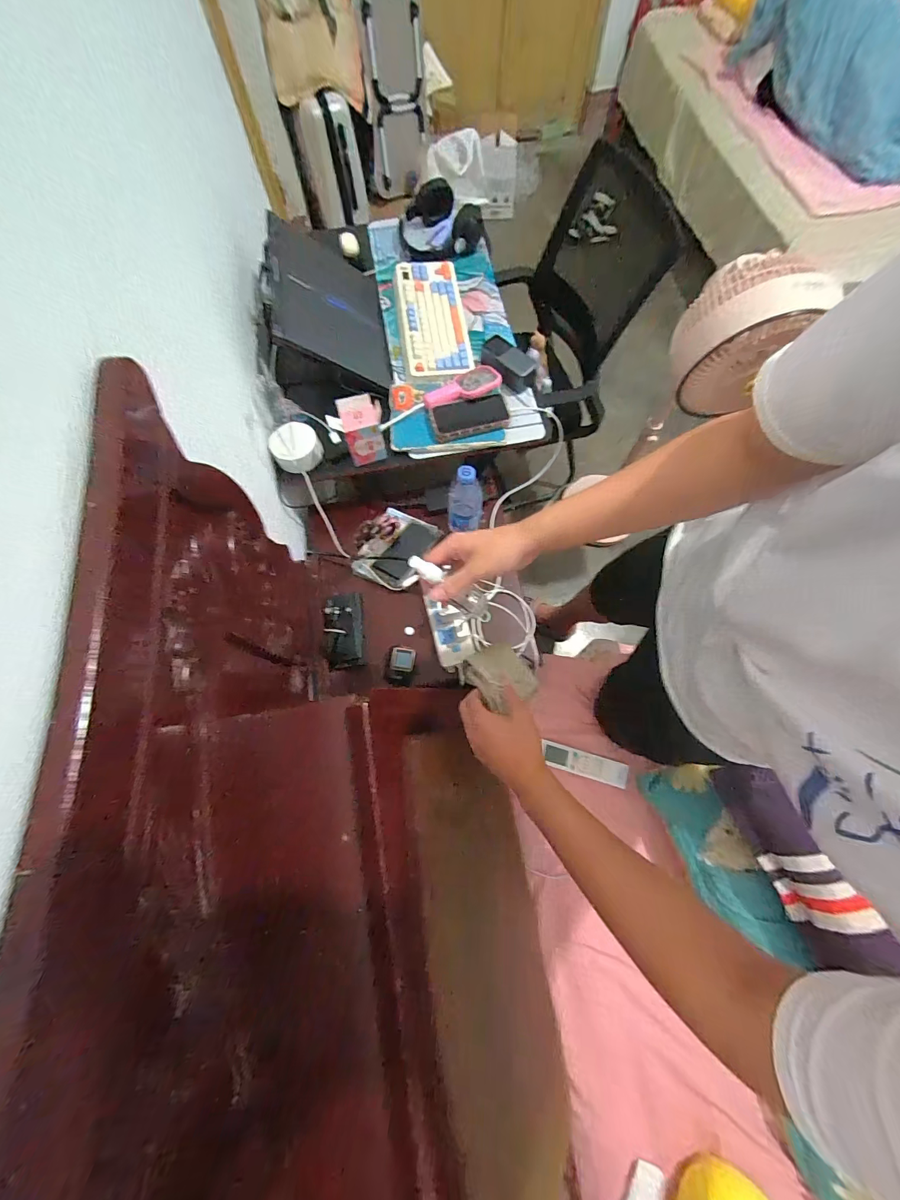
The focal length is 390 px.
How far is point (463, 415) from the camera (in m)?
0.832
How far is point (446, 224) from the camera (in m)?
0.963
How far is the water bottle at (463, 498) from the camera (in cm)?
84.5
